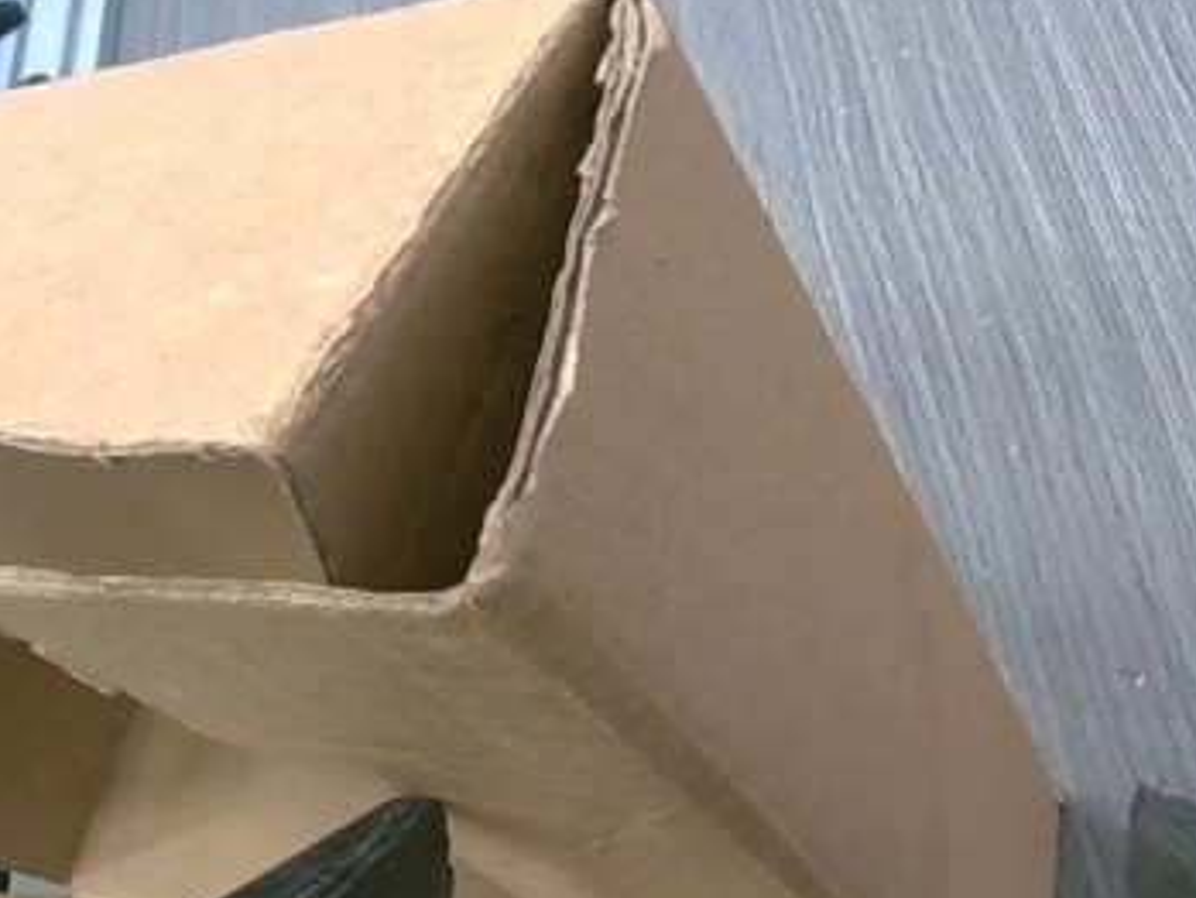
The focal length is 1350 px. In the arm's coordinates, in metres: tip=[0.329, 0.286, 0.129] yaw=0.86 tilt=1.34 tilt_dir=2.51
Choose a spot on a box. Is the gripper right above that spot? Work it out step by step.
Box: pixel (368, 389)
Going straight down, the gripper lands at: (774, 814)
Offset right in the image ≈ -0.001 m
Offset up in the image ≈ 0.004 m
Image right, in the arm's axes = (cos(yaw), sin(yaw)) = (cos(0.86), sin(0.86)) = (0.652, 0.758)
Image up, in the arm's axes = (-sin(yaw), cos(yaw)) = (-0.758, 0.652)
Move = offset right · image right + offset up · image up = -0.001 · (0.652, 0.758) + 0.004 · (-0.758, 0.652) = (-0.004, 0.002) m
Target = tip + move = (0.329, 0.286) + (-0.004, 0.002) = (0.325, 0.288) m
Distance to move = √((-0.004)² + 0.002²) = 0.004 m
Lined up (within 0.02 m)? 0.004 < 0.02, so yes
